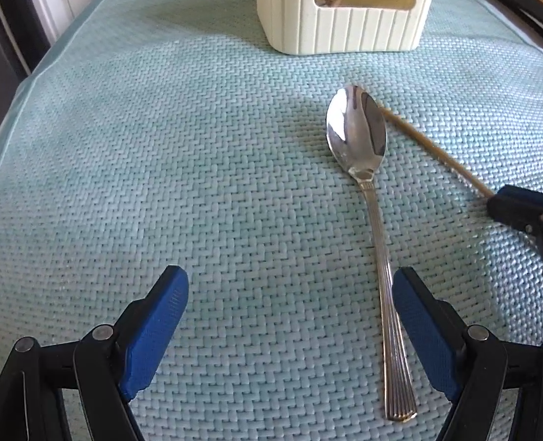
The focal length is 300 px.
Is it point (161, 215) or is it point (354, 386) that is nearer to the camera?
point (354, 386)

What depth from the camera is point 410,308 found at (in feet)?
0.313

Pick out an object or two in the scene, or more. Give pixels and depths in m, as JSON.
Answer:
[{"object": "spoon", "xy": [370, 196], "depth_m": 0.173}]

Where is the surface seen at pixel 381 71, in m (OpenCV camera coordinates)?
(0.095, -0.128, 0.228)

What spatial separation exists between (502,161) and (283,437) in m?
0.238

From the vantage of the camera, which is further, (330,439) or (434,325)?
(330,439)

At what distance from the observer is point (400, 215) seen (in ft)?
0.548

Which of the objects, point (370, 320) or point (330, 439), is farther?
point (370, 320)

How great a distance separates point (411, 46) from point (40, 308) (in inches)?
14.89

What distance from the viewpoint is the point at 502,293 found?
0.137 metres

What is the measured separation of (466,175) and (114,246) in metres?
0.230

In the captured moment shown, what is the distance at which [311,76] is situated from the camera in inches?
9.07

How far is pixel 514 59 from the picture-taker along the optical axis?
0.259 metres

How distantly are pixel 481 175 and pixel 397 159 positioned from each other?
0.069 m

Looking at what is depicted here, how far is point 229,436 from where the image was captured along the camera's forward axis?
11.6cm

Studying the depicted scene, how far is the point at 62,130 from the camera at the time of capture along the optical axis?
214mm

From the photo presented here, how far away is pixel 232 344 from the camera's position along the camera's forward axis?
138 mm

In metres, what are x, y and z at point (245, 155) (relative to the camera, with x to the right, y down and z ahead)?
(-0.017, -0.041, 0.191)
